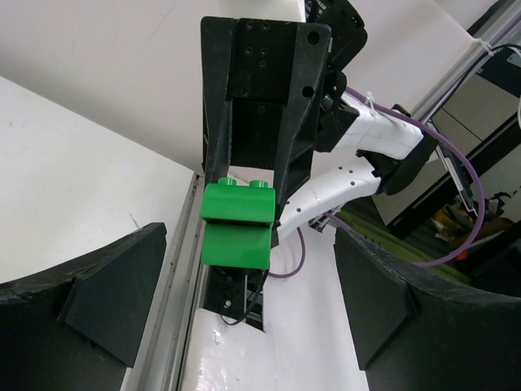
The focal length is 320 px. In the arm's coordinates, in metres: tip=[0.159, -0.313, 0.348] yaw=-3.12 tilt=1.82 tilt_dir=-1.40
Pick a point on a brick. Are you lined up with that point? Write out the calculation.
Brick: pixel (235, 224)
Where the gripper would land, going straight down: (247, 234)
Error right in the image ≈ -0.007 m
Error up in the image ≈ 0.002 m
Image right, in the arm's axes = (cos(yaw), sin(yaw)) = (cos(-3.12), sin(-3.12)) = (-1.000, -0.022)
Image up, in the arm's axes = (-sin(yaw), cos(yaw)) = (0.022, -1.000)
Move = error right × image right + error up × image up = -0.007 × (-1.000, -0.022) + 0.002 × (0.022, -1.000) = (0.007, -0.002) m
New position = tip + move = (0.159, -0.313) + (0.007, -0.002) = (0.166, -0.315) m
Distance to move = √(0.007² + (-0.002)²) = 0.007 m
Lined up (within 0.02 m)? 0.007 < 0.02, so yes
